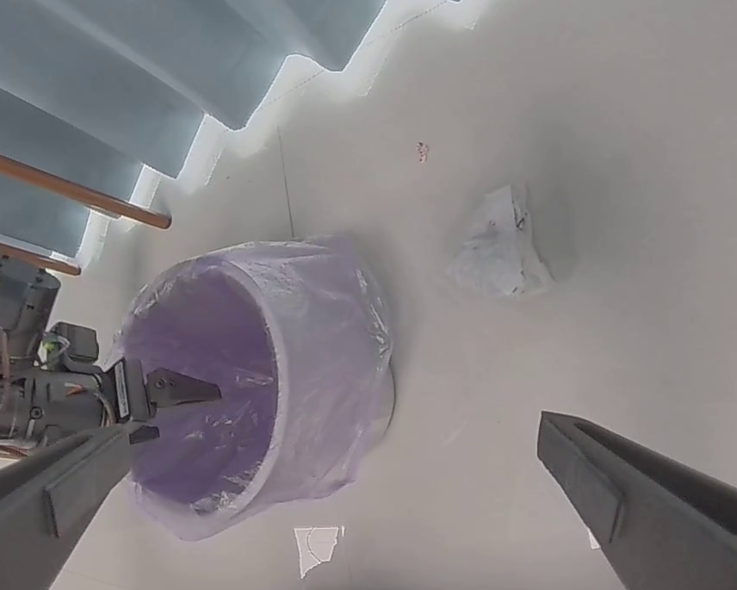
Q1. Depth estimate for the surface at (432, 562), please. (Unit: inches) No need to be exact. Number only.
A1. 19

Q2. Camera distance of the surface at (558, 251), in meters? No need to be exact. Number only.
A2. 0.47

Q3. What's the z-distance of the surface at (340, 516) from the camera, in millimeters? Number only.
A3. 533

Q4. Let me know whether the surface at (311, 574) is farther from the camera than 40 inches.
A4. No.

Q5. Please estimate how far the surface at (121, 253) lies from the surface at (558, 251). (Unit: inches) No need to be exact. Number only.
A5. 33

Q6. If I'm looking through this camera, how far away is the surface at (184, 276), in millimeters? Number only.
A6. 390

